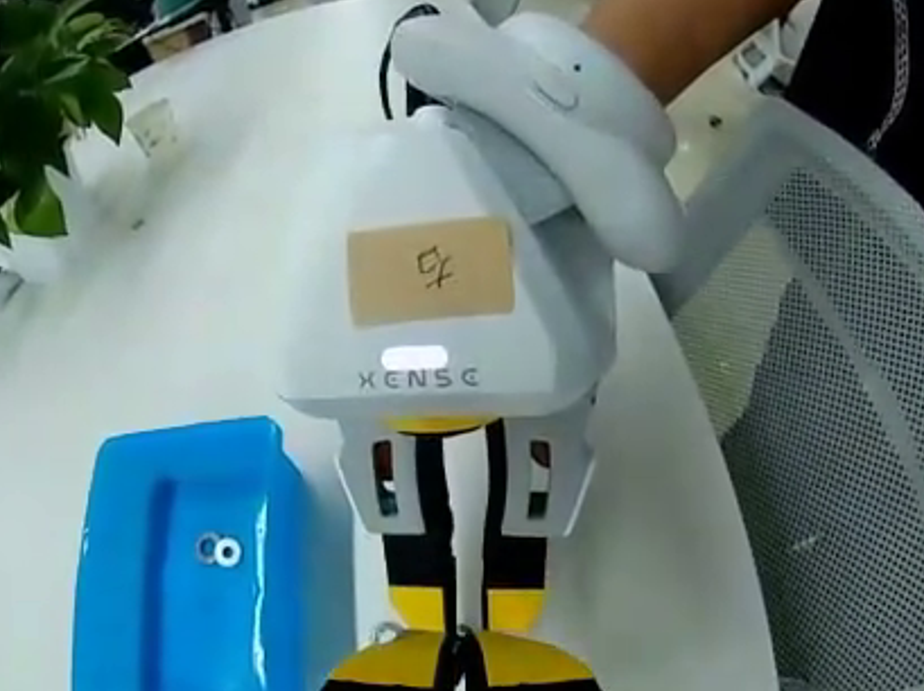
> How long would the tan sticker at (419,269) be if I held it up to a ruler in mm? Reply in plain English.
25 mm, roughly.
> what depth is the tan sticker at (419,269) at
Report lengths in mm. Reply in plain English.
Estimated at 69 mm.
